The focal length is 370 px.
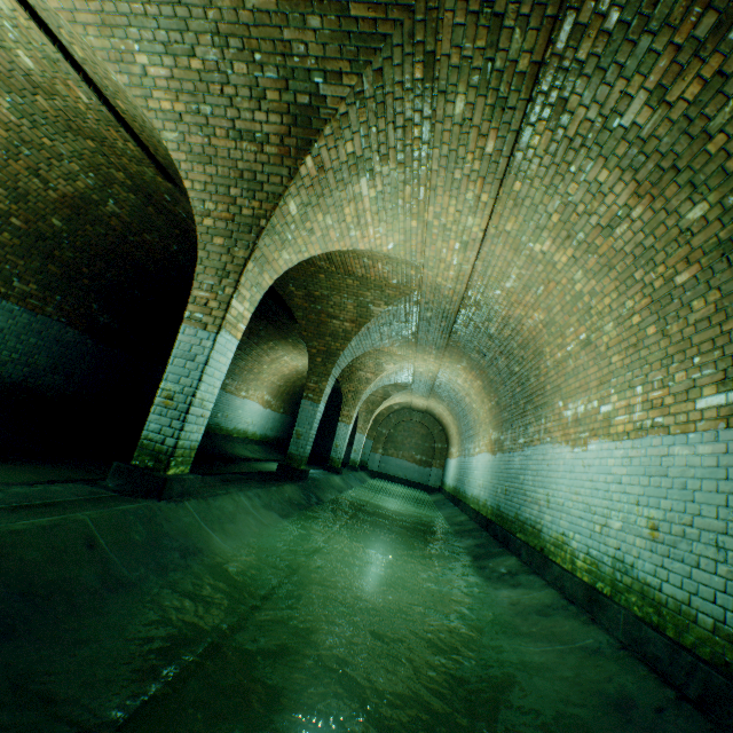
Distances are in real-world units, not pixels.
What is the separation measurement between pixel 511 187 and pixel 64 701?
538cm

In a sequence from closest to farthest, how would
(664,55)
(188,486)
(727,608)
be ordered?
(727,608), (664,55), (188,486)

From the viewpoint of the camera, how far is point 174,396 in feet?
13.1

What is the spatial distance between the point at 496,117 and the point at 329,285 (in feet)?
16.7

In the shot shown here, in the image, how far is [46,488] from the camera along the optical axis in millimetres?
3090

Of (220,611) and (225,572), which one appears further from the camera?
(225,572)

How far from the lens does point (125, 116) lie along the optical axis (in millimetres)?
4855

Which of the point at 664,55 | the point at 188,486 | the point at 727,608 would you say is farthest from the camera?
the point at 188,486

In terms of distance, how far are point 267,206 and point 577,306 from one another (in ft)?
13.5

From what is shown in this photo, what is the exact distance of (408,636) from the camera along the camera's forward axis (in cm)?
328

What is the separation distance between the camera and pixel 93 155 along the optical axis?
577cm

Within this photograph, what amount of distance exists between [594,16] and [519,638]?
509cm

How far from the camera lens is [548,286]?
207 inches

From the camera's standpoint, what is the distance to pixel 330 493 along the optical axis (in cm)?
945

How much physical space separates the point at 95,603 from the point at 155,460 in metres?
1.81

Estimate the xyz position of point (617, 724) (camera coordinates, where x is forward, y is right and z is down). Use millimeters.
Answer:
(2262, 1551, 2209)

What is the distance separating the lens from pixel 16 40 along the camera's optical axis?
4031 millimetres

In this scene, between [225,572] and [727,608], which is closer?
[727,608]

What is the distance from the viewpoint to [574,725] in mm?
2266

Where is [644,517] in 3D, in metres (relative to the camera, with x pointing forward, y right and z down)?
(3.38, 2.56, 1.39)

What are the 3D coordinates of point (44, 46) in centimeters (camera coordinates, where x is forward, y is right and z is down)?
(401, -353, -350)

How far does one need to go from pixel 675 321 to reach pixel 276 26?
4415mm

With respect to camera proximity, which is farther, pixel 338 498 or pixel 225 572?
pixel 338 498
